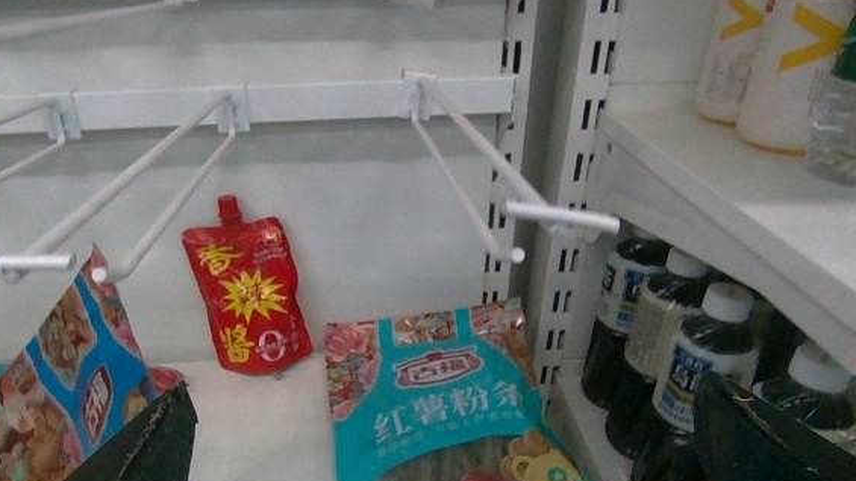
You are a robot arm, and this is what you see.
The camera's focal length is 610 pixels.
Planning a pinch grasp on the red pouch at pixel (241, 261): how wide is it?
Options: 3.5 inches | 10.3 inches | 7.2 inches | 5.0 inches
3.5 inches
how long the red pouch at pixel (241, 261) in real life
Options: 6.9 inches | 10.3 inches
6.9 inches
